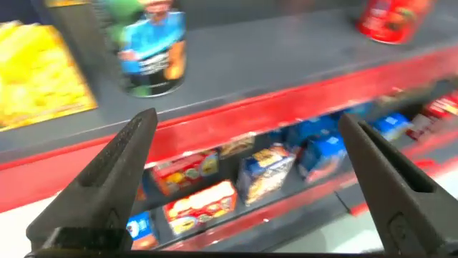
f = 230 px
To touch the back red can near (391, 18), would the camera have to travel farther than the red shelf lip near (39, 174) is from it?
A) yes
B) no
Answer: A)
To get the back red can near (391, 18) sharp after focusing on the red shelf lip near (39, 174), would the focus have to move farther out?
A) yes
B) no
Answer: A)
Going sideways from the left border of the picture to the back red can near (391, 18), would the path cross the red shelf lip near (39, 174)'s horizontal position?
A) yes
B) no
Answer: A)
